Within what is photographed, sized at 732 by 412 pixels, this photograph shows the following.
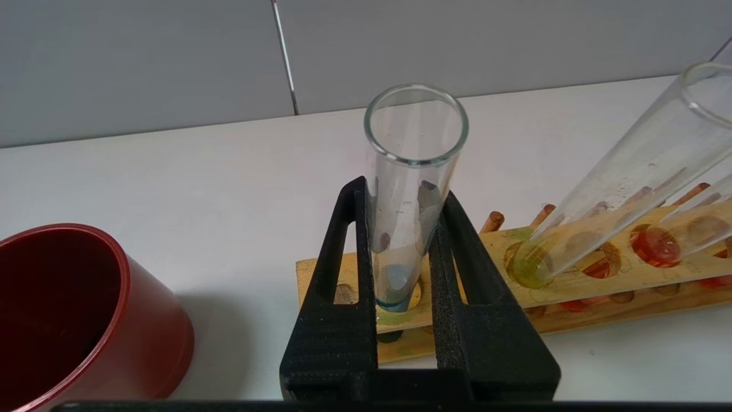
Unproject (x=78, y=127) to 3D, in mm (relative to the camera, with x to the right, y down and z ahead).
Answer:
(-245, -65, 316)

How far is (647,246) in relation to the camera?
16.2 cm

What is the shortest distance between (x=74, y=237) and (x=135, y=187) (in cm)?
13.6

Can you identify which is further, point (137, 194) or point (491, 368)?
point (137, 194)

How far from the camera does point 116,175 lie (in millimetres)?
306

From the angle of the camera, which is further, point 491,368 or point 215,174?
point 215,174

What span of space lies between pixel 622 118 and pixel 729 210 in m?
0.208

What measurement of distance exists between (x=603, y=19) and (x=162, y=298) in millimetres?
380

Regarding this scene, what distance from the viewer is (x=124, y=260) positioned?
16.1 centimetres

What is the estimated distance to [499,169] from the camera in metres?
0.303

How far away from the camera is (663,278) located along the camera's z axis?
157mm

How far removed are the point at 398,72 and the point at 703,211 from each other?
0.744 feet

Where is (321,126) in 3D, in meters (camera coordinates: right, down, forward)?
(-0.037, -0.069, 0.332)

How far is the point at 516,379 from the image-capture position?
0.212ft

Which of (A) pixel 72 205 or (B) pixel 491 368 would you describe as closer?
(B) pixel 491 368

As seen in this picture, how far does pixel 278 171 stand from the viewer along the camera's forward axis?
0.998ft

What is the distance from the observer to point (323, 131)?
0.328 m
